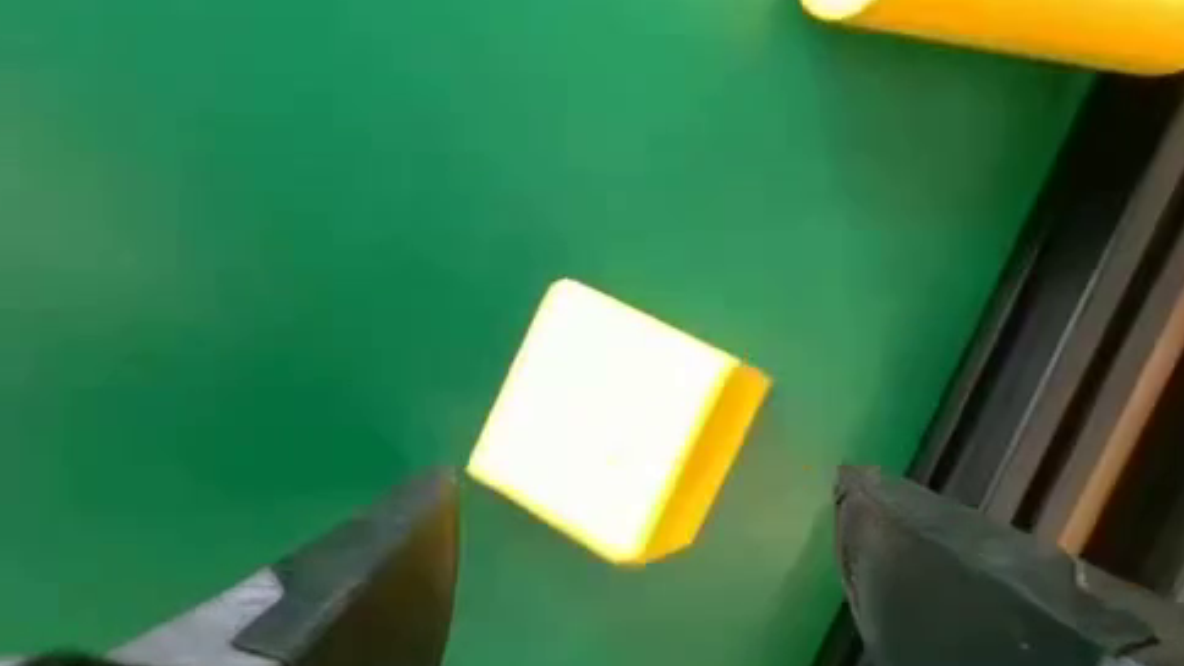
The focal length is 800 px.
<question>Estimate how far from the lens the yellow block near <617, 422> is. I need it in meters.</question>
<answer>around 0.111 meters</answer>
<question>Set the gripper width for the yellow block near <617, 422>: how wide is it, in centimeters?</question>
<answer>around 3.7 centimeters</answer>
